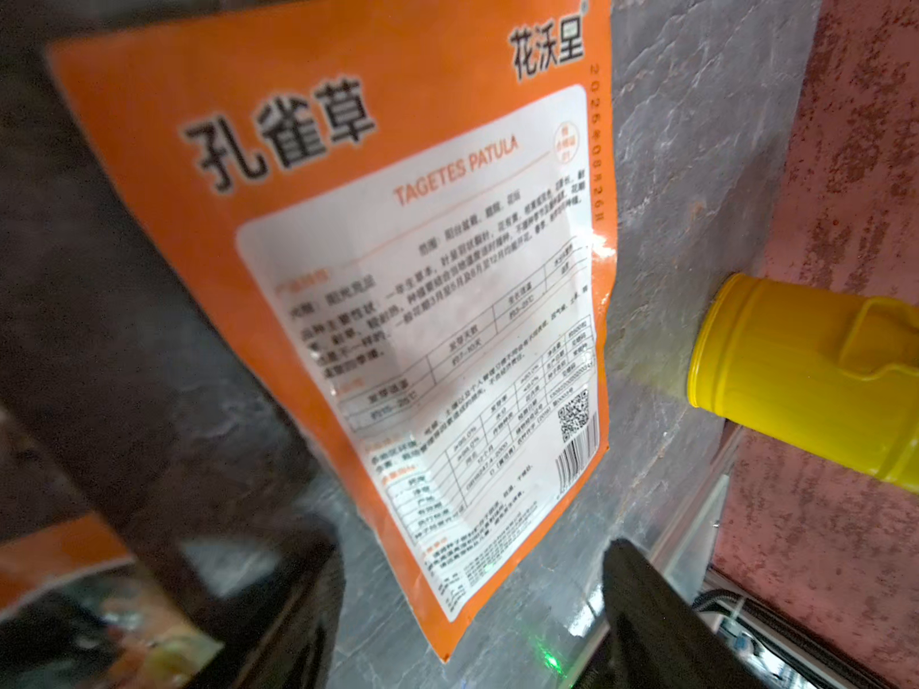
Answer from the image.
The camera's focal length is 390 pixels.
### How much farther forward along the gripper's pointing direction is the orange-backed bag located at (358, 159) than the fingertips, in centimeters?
I'd say 1.4 cm.

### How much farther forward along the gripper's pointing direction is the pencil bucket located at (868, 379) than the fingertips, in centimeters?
I'd say 9.5 cm.

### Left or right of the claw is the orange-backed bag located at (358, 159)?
I'd say left.

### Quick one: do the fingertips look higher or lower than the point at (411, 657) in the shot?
The fingertips are higher in the shot.

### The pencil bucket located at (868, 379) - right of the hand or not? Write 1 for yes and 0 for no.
1

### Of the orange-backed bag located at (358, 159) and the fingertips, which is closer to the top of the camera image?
The orange-backed bag located at (358, 159) is nearer the top of the camera image than the fingertips.

